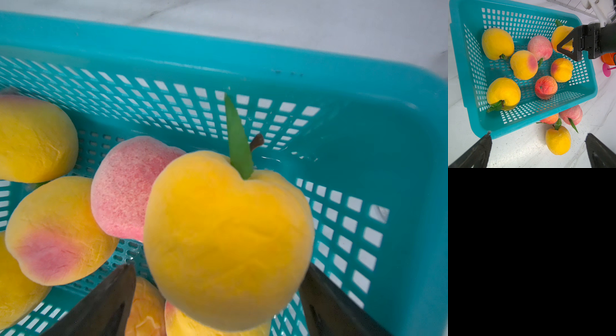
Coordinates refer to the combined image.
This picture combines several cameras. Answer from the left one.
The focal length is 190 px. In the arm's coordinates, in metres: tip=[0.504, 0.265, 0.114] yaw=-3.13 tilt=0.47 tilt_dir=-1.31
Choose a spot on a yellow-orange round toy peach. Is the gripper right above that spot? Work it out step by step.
Yellow-orange round toy peach: at (226, 238)
Going straight down, the gripper lands at: (216, 275)
Offset right in the image ≈ 0.006 m
Offset up in the image ≈ 0.027 m
Image right, in the arm's axes = (cos(yaw), sin(yaw)) = (cos(-3.13), sin(-3.13)) = (-1.000, -0.012)
Image up, in the arm's axes = (-sin(yaw), cos(yaw)) = (0.012, -1.000)
Move = offset right × image right + offset up × image up = 0.006 × (-1.000, -0.012) + 0.027 × (0.012, -1.000) = (-0.006, -0.027) m
New position = tip + move = (0.504, 0.265) + (-0.006, -0.027) = (0.498, 0.238) m
Length of the move = √((-0.006)² + (-0.027)²) = 0.028 m
Lined up (within 0.02 m)? 0.028 ≥ 0.02, so no
